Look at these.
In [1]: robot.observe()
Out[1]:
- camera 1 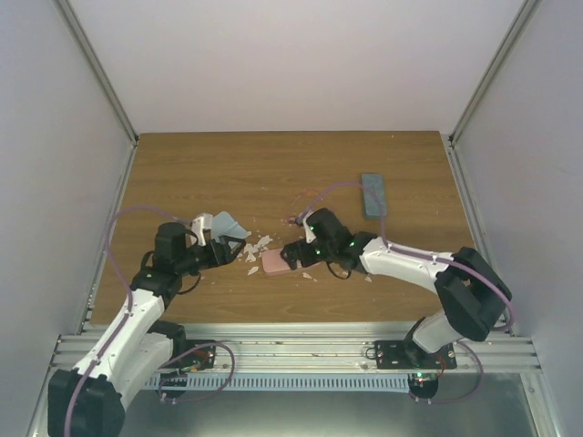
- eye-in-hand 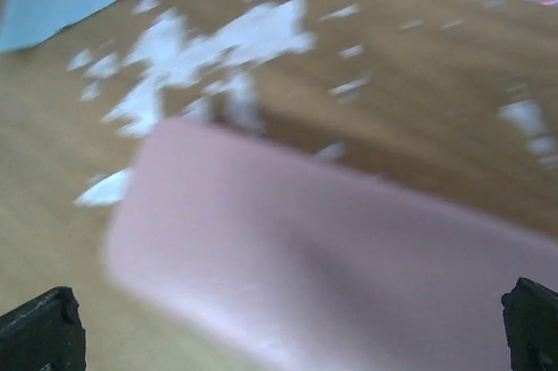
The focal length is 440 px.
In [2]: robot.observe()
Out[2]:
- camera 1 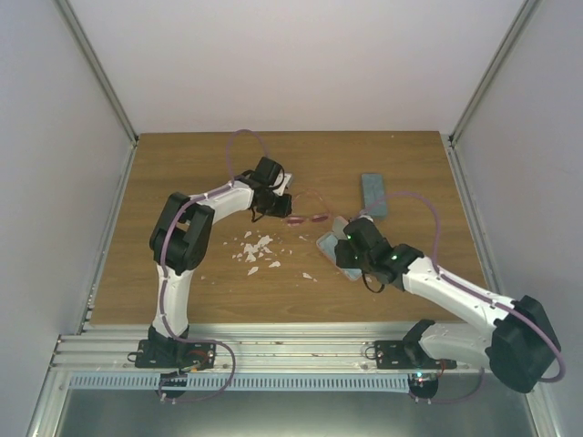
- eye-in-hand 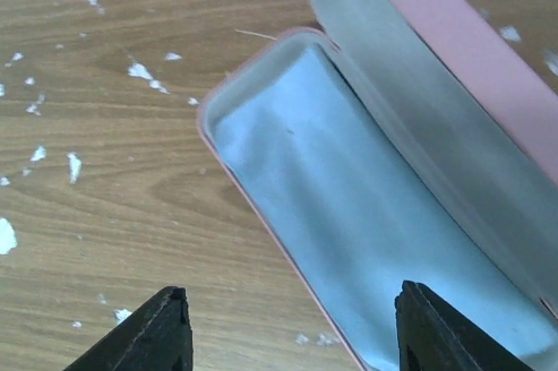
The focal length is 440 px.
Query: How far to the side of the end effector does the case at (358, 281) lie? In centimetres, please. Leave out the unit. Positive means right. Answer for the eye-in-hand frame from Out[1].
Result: 2.1
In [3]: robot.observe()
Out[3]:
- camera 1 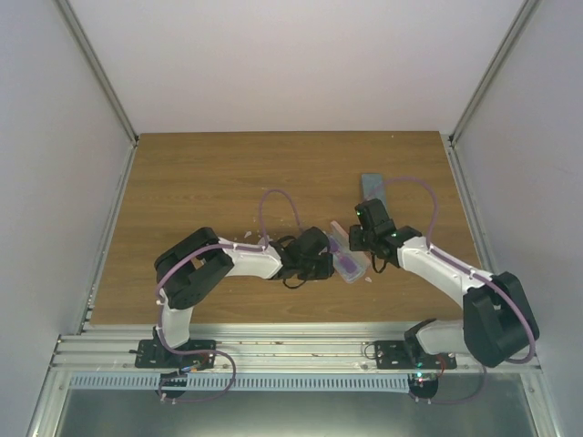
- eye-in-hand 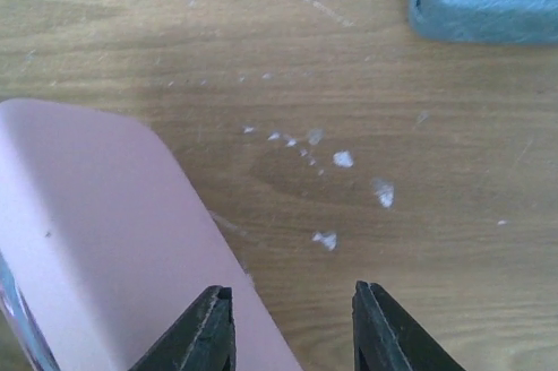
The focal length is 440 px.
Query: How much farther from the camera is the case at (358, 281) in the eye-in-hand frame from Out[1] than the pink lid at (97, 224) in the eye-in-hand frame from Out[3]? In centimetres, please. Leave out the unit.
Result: 3.6
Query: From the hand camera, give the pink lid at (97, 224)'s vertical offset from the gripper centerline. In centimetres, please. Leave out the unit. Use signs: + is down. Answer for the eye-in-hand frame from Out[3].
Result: -1.2
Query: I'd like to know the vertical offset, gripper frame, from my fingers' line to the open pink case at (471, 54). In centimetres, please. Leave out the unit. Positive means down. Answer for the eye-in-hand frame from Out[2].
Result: -4.8
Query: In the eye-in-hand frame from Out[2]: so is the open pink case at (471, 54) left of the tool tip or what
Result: no
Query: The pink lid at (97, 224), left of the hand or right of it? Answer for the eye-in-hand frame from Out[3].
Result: left
